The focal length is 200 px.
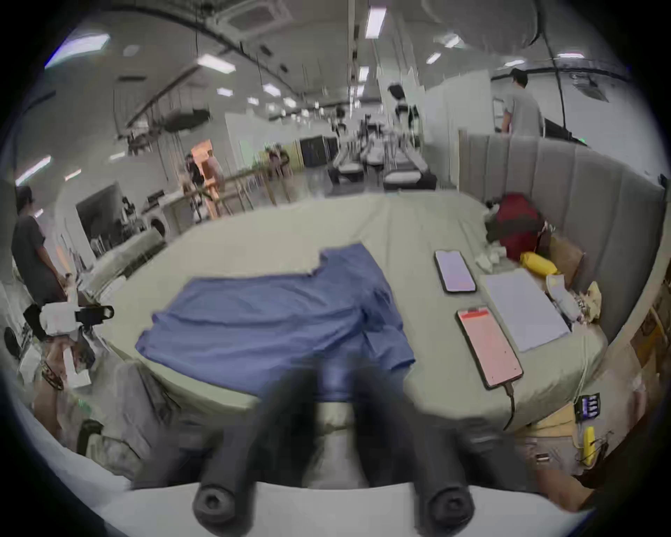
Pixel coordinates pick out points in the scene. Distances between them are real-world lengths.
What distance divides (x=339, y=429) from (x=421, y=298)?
0.993 ft

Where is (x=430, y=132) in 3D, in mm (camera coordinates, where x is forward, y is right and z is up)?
(2764, 1717, 2458)

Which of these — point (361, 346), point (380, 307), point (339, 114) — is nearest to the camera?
point (361, 346)

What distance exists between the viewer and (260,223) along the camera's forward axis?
40.01 inches

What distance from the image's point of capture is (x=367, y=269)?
475 millimetres

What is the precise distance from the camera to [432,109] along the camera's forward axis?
2453 millimetres

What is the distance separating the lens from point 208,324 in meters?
0.413

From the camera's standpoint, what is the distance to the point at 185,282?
0.618 meters

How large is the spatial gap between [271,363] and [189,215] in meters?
3.281

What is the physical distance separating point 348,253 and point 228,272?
1.366 ft

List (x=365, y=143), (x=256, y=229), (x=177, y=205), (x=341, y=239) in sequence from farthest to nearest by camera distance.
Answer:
(x=365, y=143) → (x=177, y=205) → (x=256, y=229) → (x=341, y=239)

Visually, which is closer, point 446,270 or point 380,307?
point 380,307

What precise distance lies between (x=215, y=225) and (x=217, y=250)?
0.607m

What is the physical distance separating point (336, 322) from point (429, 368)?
185mm

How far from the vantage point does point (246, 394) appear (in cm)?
27.2

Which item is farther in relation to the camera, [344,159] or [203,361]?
[344,159]

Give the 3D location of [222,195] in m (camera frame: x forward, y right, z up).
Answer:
(2.949, -1.966, 1.275)

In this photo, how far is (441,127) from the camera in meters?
2.415

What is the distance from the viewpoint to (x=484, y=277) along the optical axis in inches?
15.61

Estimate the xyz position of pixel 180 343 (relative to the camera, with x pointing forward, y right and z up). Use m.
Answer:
(0.356, -0.369, -0.179)

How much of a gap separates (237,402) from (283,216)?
0.945 meters

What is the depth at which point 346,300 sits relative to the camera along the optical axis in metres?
0.405

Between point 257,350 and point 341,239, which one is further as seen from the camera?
point 341,239
